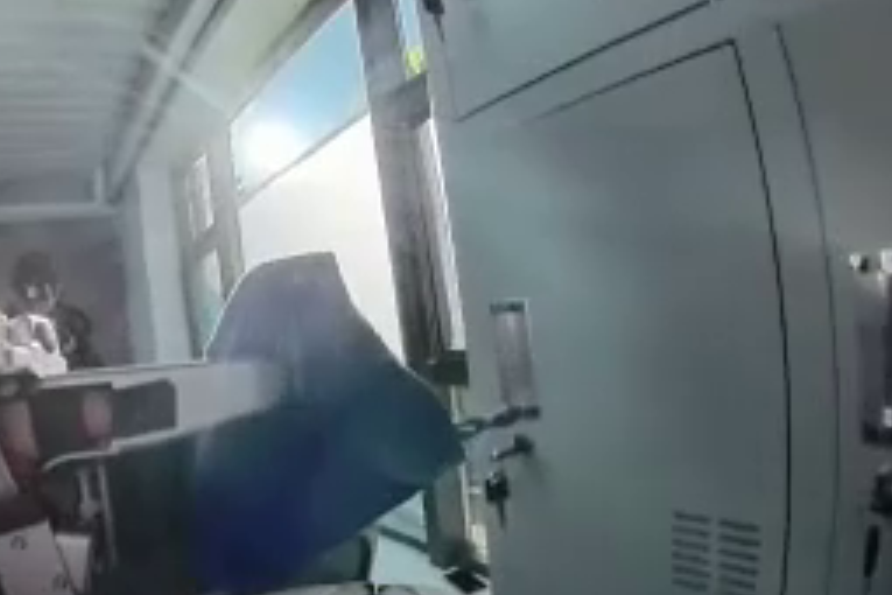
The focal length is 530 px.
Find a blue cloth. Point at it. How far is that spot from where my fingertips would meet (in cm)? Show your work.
Where the fingertips would meet: at (353, 589), depth ≈ 10.7 cm
Blue cloth: at (358, 439), depth ≈ 22.9 cm
Ahead = object depth - fingertip depth = 22.9 - 10.7 = 12.2 cm
Right of the fingertips ≈ -0.5 cm
Down from the fingertips ≈ -1.0 cm
Straight-line distance = √(ahead² + right² + down²) = √(12.2² + (-0.5)² + (-1.0)²) = 12.3 cm
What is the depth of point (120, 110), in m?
3.001
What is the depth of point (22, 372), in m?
0.173
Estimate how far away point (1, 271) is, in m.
3.236
